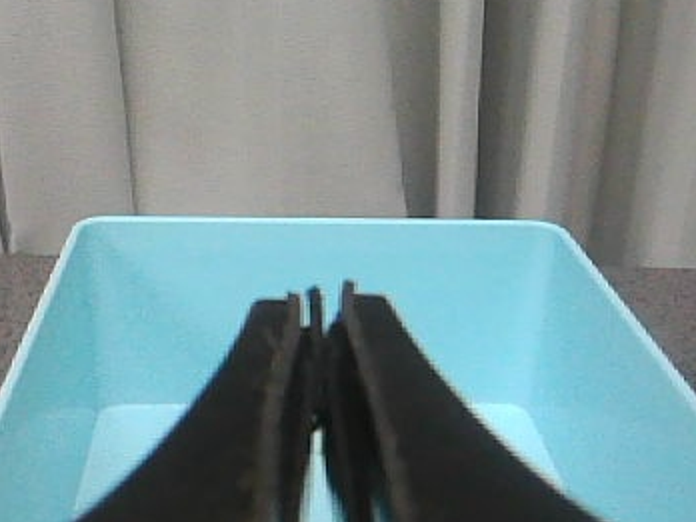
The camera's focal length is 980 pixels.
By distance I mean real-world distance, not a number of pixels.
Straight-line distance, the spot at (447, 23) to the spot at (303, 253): 22 cm.
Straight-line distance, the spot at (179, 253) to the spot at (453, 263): 14 cm.
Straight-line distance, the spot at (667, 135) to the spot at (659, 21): 8 cm.
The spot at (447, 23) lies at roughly 62 cm from the camera.
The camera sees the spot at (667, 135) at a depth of 68 cm.
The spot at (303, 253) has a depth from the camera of 49 cm.
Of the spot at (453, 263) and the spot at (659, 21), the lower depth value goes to the spot at (453, 263).
